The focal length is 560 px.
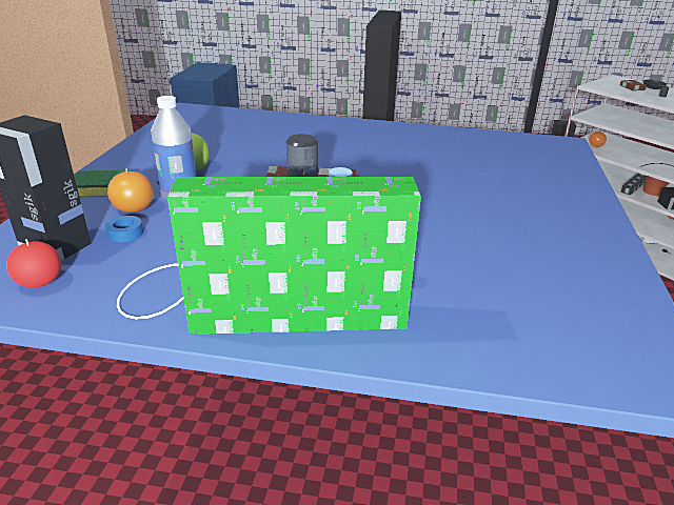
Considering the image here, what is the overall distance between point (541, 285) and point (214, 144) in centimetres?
78.9

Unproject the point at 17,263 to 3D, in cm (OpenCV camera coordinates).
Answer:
(-42.3, 1.5, 76.0)

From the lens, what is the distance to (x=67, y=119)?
2.142 metres

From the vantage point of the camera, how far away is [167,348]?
69.4 cm

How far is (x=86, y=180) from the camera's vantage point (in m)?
1.040

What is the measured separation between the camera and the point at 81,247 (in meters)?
0.883

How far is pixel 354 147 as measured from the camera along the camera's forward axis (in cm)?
127.0

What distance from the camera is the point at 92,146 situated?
2185mm

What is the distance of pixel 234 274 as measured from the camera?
671mm

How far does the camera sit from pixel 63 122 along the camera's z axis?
2.153 metres

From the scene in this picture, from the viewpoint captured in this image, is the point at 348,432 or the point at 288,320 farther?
the point at 348,432

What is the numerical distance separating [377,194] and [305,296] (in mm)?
160

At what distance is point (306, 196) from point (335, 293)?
13.7cm

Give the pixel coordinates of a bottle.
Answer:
(172, 145)

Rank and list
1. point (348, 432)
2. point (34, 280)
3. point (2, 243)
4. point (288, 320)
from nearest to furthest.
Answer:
point (288, 320) < point (34, 280) < point (2, 243) < point (348, 432)

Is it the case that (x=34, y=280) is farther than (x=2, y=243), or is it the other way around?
(x=2, y=243)

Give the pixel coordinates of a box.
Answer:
(295, 251)

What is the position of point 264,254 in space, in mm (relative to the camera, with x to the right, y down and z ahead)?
(-84, 2, 658)

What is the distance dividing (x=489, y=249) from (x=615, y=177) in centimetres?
191.7
